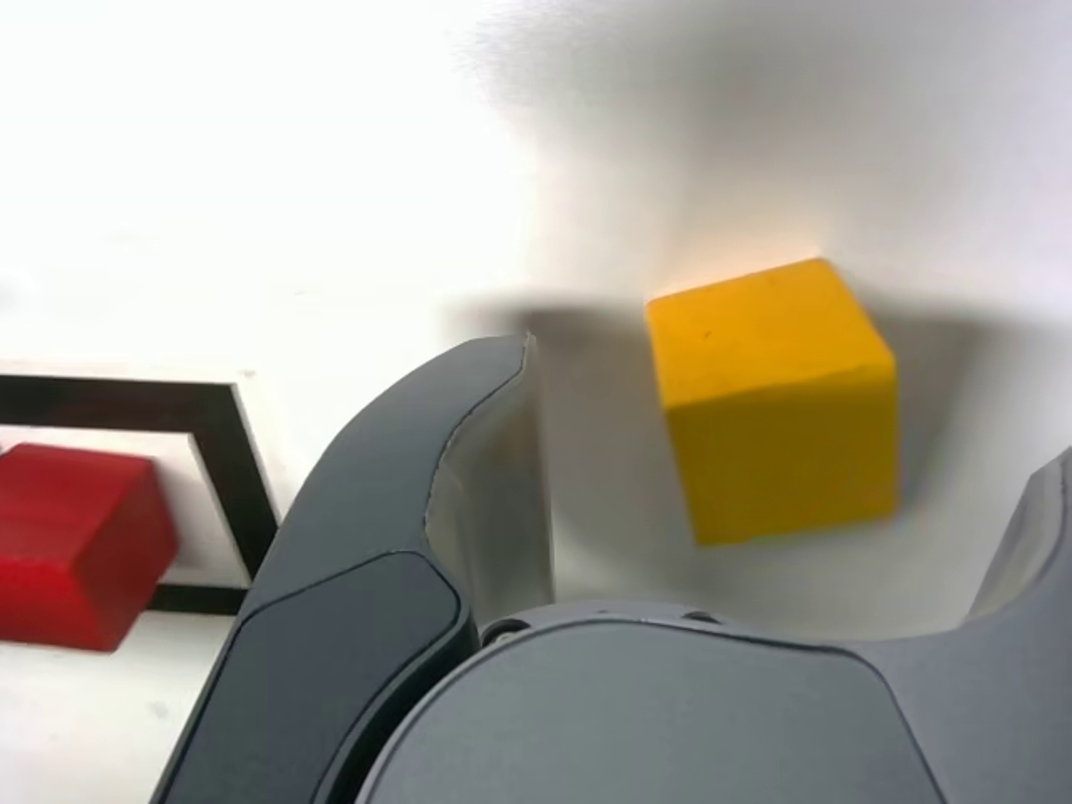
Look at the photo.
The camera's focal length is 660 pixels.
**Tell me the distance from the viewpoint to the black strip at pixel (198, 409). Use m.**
Depth: 0.178 m.

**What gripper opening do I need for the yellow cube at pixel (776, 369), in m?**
Around 0.039 m, I'd say.

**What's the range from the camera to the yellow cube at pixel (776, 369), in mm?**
It's roughly 116 mm from the lens.

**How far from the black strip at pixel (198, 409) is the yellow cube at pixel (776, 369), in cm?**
I'd say 14.8 cm.

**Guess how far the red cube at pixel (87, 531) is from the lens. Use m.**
Close to 0.167 m.

